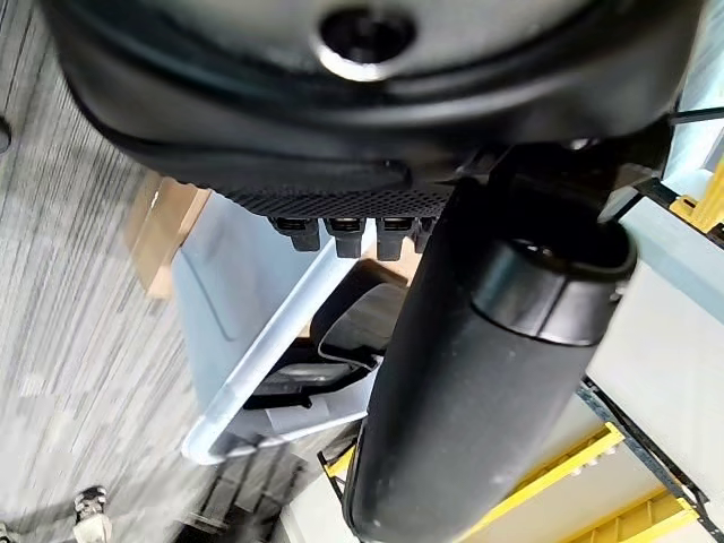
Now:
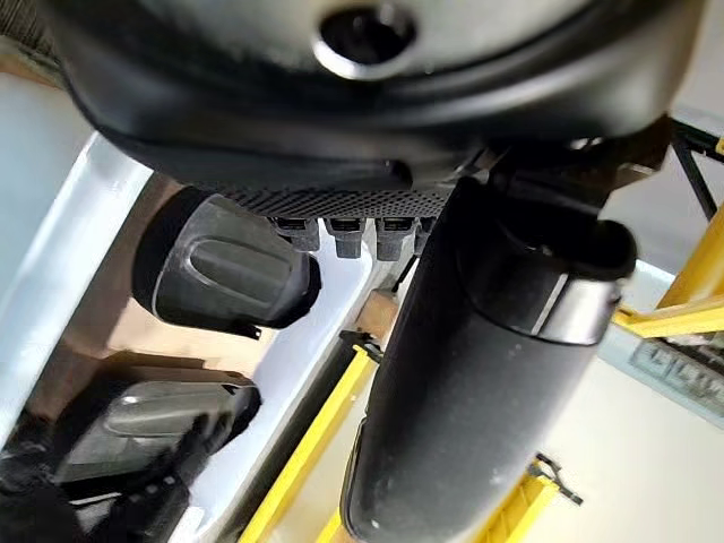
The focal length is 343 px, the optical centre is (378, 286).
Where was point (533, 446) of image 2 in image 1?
on the gripper
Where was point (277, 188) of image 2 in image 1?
on the gripper
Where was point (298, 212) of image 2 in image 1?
on the gripper
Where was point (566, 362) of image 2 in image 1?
on the gripper
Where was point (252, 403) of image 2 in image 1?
hidden
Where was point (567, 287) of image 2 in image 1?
on the gripper
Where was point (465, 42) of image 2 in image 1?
on the gripper
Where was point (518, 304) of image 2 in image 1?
on the gripper
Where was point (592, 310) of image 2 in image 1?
on the gripper
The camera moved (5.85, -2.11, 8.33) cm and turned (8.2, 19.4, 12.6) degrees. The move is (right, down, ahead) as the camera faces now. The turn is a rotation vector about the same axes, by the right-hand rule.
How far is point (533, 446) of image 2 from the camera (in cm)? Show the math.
In image 1: it moves with the camera, so can't triangulate
Depth by eye ~ 8.0 cm
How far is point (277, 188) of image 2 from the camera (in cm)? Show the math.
In image 1: it moves with the camera, so can't triangulate
Depth by eye ~ 7.2 cm
